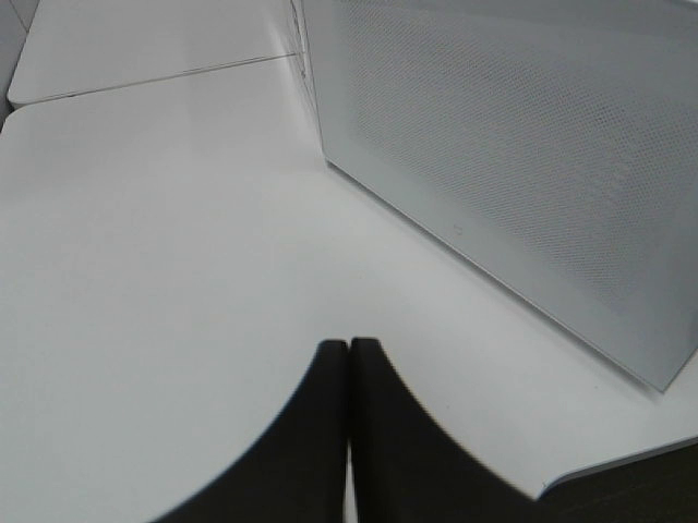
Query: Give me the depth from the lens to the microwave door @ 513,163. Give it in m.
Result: 0.341 metres
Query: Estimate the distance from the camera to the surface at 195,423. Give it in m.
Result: 0.380 metres
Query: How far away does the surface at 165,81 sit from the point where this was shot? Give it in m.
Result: 0.692 metres
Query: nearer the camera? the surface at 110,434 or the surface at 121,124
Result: The surface at 110,434
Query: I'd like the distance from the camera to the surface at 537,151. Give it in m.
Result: 0.321 metres
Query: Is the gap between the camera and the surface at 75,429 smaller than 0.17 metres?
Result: No
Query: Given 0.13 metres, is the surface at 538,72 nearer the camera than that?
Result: No
